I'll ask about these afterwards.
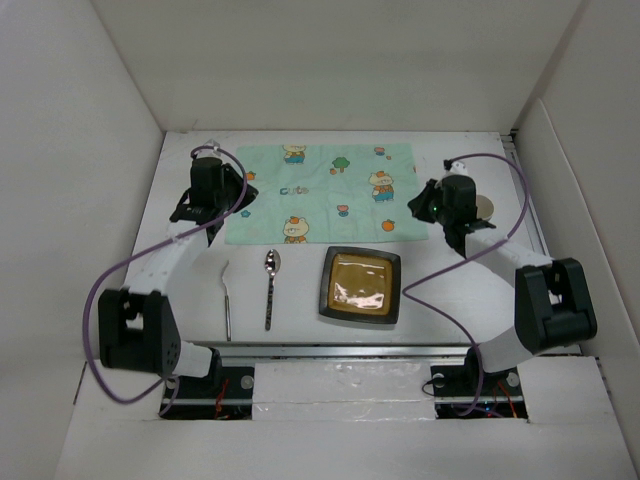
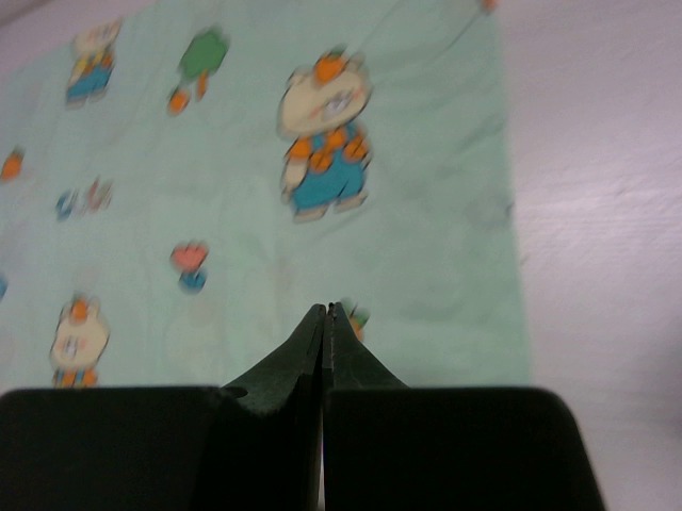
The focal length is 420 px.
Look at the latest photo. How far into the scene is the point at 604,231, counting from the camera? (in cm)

approximately 20.5 centimetres

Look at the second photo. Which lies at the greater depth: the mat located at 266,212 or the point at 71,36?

the point at 71,36

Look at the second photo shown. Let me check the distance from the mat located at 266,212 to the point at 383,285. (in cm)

approximately 10.1 centimetres

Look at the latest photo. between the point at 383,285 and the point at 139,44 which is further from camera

the point at 139,44

